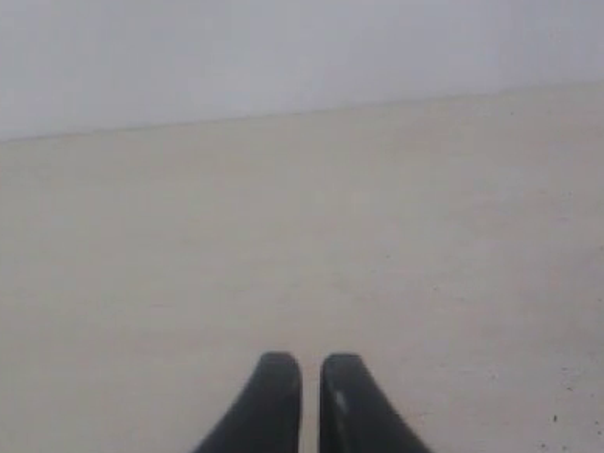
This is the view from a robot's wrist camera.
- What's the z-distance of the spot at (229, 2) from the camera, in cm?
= 63.4
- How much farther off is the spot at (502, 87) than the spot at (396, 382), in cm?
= 30.3
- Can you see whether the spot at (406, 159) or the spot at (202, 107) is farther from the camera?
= spot at (202, 107)
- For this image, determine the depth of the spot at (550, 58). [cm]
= 66.9
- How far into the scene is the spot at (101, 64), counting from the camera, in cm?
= 66.2
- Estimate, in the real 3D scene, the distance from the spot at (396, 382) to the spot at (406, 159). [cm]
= 25.1
